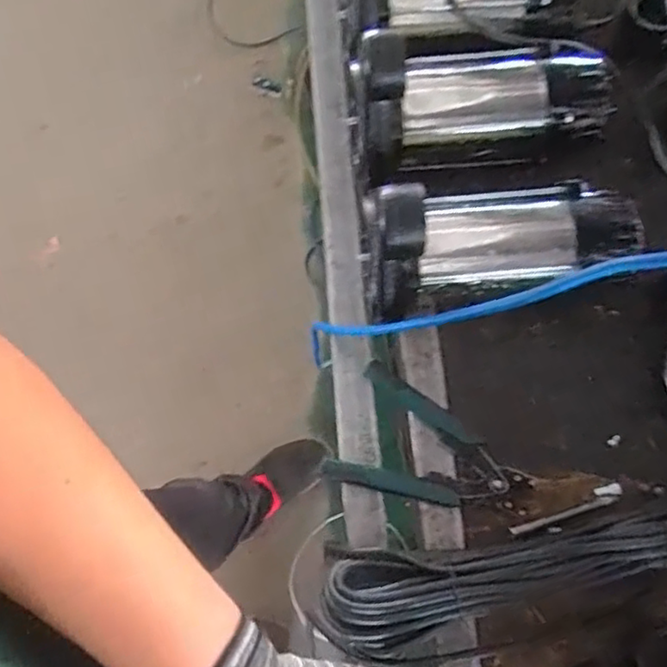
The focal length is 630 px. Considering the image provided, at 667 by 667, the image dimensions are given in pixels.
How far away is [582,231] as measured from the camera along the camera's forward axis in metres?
0.54

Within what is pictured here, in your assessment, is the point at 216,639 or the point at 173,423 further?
the point at 173,423

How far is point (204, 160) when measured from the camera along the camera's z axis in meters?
1.62

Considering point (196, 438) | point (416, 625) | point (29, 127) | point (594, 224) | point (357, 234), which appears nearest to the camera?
point (416, 625)

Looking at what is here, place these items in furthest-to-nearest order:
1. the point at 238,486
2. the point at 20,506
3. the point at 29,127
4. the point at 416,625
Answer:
1. the point at 29,127
2. the point at 238,486
3. the point at 416,625
4. the point at 20,506

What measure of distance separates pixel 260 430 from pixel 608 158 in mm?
897

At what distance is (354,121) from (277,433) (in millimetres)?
852

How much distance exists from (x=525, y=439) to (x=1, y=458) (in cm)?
44.5

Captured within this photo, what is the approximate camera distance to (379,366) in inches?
22.72

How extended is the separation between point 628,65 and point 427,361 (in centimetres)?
40.1

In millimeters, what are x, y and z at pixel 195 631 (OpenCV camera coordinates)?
(-63, 135, 284)

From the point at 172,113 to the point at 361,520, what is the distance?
58.90 inches

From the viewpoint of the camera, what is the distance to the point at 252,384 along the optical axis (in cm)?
136.0

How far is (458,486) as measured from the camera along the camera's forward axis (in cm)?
54.7

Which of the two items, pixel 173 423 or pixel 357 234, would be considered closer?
pixel 357 234

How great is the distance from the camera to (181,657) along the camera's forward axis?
0.917ft

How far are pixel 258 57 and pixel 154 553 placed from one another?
1.51 metres

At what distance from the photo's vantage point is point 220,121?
64.97 inches

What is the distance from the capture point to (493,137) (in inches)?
23.43

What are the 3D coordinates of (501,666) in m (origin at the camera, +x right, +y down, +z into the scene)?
(0.139, 0.275, 0.517)

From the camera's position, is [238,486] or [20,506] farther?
[238,486]

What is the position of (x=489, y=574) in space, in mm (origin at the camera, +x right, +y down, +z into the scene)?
(122, 188, 490)

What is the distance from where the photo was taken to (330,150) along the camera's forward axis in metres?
0.66
